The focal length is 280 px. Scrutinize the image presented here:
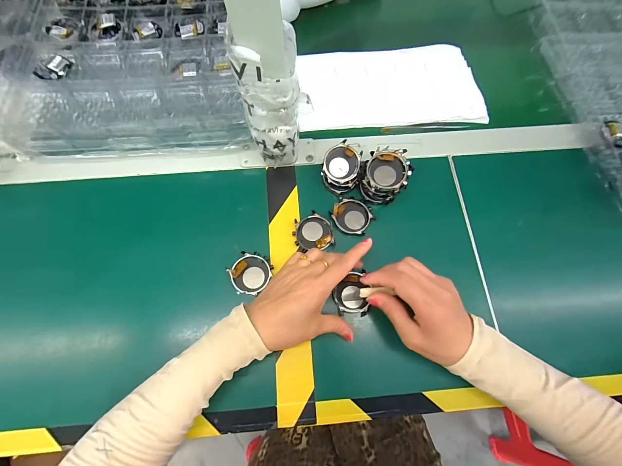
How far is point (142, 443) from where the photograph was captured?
0.231 m

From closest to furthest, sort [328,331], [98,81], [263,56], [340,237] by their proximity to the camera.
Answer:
1. [263,56]
2. [328,331]
3. [340,237]
4. [98,81]

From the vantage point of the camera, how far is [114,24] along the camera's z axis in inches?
16.27

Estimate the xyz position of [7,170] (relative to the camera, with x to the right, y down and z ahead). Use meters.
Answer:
(-0.398, -0.082, 0.371)

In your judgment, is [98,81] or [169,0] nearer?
[98,81]

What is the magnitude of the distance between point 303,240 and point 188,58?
0.309 meters

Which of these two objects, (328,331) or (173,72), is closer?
(328,331)

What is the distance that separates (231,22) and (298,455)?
21.37 inches

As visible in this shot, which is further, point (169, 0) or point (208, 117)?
point (169, 0)

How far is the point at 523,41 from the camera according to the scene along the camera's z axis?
505 mm

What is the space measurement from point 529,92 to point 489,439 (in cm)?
105.7

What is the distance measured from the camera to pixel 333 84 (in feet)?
1.398

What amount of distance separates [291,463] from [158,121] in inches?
20.59

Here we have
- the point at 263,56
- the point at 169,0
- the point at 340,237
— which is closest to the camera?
the point at 263,56

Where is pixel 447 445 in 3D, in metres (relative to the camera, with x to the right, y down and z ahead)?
(0.445, 0.697, 0.929)

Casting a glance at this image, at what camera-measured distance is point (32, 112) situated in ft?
1.208

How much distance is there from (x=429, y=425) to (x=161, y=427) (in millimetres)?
991

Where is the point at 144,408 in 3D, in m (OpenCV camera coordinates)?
(-0.140, 0.148, 0.238)

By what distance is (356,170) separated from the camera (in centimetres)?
35.7

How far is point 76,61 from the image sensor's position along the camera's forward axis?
0.395m

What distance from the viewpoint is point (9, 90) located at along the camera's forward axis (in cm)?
36.5

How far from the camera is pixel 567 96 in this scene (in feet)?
1.415

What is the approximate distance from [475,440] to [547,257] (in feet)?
2.684
